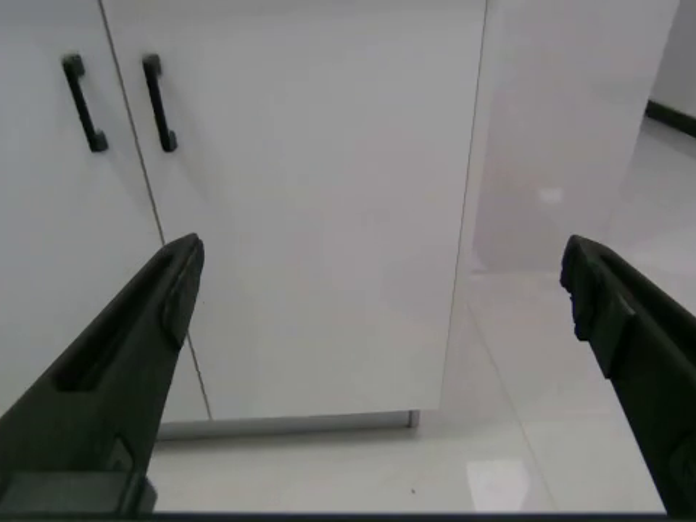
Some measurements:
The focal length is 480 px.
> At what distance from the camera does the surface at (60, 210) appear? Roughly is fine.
It's 574 mm away.
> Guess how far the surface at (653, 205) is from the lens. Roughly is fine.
Estimated at 1548 mm.
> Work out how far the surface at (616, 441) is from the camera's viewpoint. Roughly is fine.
The camera is 809 mm from the surface at (616, 441).
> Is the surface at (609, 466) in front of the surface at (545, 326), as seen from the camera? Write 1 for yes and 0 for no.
1
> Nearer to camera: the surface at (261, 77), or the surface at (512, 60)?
It looks like the surface at (261, 77) is nearer.
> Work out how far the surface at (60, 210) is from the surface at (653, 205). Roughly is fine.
That's roughly 1676 mm.
